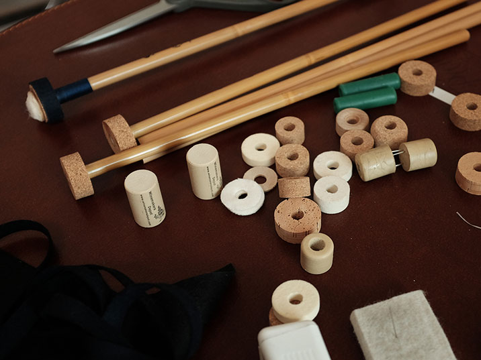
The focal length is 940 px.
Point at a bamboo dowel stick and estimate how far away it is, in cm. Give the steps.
Position in the image: (239, 115)
Opposite edges: (66, 175), (467, 33)
Apparent span = √((467 − 66)² + (175 − 33)²) = 425 px
Physical span ≈ 32.7 cm
Distance = focal length × physical span ÷ apparent span = 940 × 32.7 ÷ 425 = 72.3 cm
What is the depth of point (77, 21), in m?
0.81
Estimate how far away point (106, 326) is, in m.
0.57
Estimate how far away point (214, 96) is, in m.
0.74
